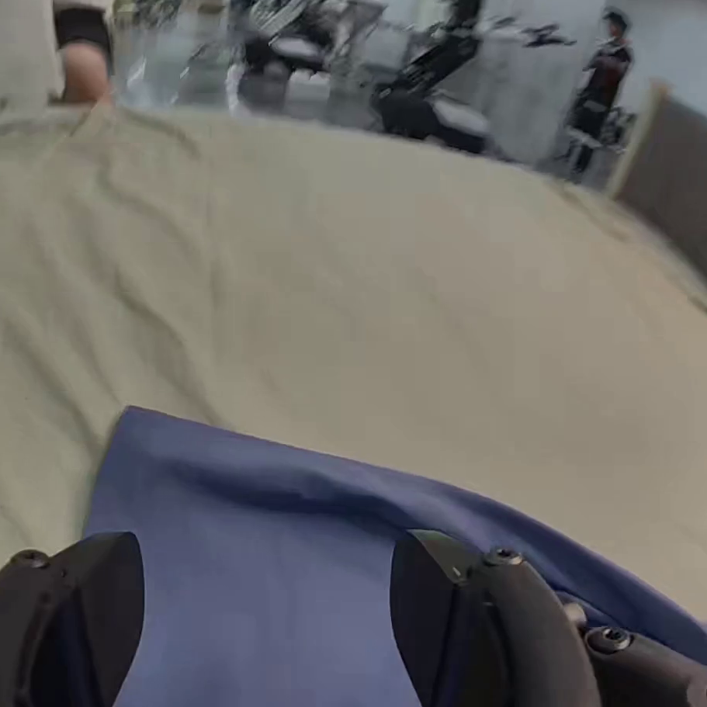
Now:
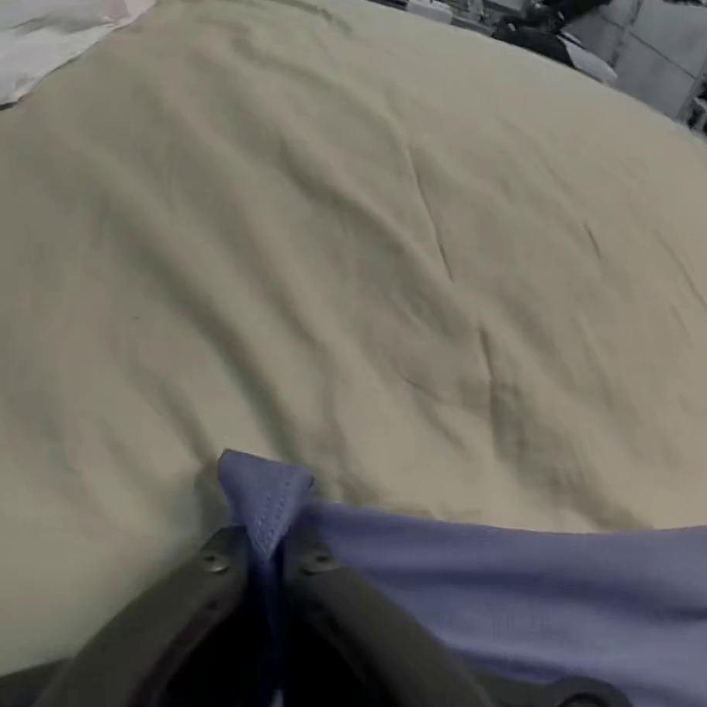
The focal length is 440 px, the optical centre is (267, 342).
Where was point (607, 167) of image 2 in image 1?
[397, 239]
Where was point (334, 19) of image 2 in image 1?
[185, 139]
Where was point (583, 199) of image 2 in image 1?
[355, 275]
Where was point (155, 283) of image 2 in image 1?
[35, 376]
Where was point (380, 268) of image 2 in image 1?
[168, 355]
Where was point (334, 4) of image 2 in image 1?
[190, 121]
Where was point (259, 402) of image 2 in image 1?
[90, 436]
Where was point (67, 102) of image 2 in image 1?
out of view
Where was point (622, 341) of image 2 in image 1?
[354, 379]
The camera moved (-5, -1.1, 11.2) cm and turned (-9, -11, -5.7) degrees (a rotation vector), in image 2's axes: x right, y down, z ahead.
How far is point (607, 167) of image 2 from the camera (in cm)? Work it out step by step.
In image 1: (397, 239)
Lens distortion: too large to triangulate
Depth ≈ 27.2 cm
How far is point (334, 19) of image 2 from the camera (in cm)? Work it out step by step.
In image 1: (185, 139)
Lens distortion: too large to triangulate
Depth ≈ 39.8 cm
